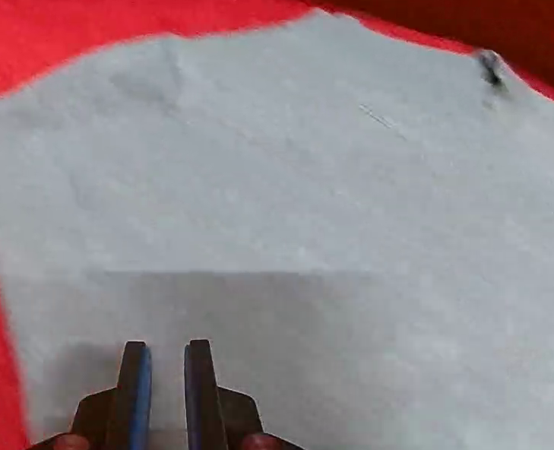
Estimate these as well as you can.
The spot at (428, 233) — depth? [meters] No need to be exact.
0.23

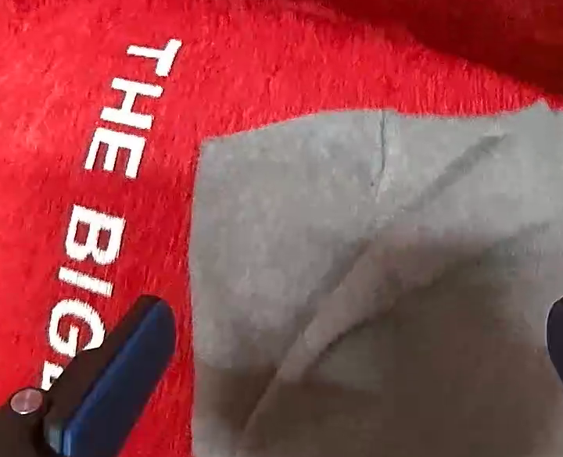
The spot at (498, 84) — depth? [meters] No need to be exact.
0.24

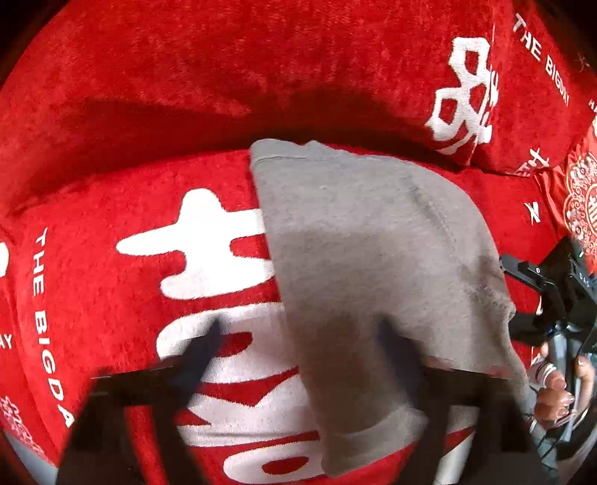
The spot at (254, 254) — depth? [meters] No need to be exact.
0.22

